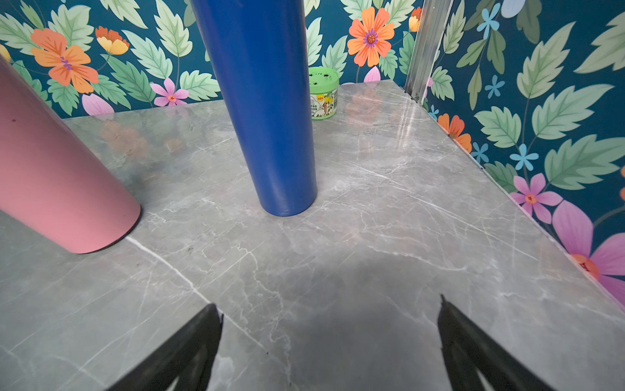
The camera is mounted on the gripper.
- The small green jar near (324, 93) — depth in meters?
= 0.319
- The point at (107, 327) is how far from the camera in meters?
= 0.165
- How far into the scene is the point at (159, 93), counting from the camera in meters?
= 0.382
- Is the camera closer to the point at (320, 214) than to the point at (410, 266)? (Y/N)
= N
- The point at (301, 26) is it farther from camera than the point at (396, 285)? (Y/N)
= N
